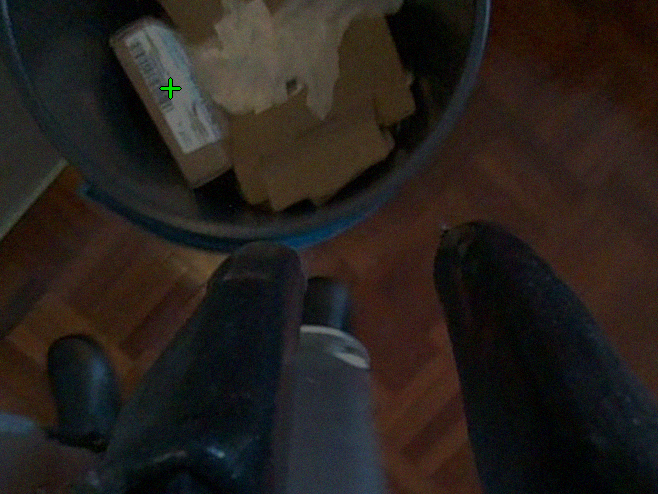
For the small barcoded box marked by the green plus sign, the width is 0.046 metres.
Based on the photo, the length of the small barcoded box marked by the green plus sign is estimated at 0.133 metres.
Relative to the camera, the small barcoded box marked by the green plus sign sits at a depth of 0.462 metres.
